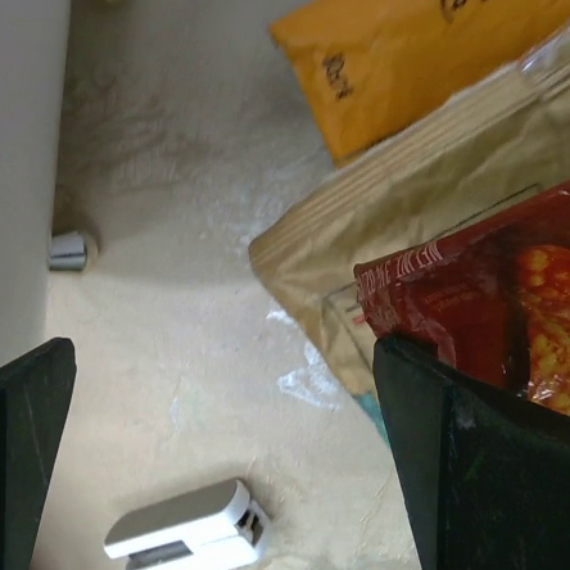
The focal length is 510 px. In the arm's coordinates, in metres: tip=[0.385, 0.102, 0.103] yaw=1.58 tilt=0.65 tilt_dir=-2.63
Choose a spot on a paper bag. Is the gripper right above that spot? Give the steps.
Paper bag: at (547, 118)
Spot straight below the gripper: (293, 266)
Gap right in the image ≈ 0.077 m
Gap up in the image ≈ 0.064 m
Image right, in the arm's axes = (cos(yaw), sin(yaw)) = (cos(1.58), sin(1.58)) = (-0.009, 1.000)
Image up, in the arm's axes = (-sin(yaw), cos(yaw)) = (-1.000, -0.009)
Move = gap right · image right + gap up · image up = 0.077 · (-0.009, 1.000) + 0.064 · (-1.000, -0.009) = (-0.065, 0.076) m
Goal = tip + move = (0.385, 0.102) + (-0.065, 0.076) = (0.320, 0.178) m
Distance to move = √((-0.065)² + 0.076²) = 0.100 m
Lined up (within 0.02 m)? 0.100 ≥ 0.02, so no
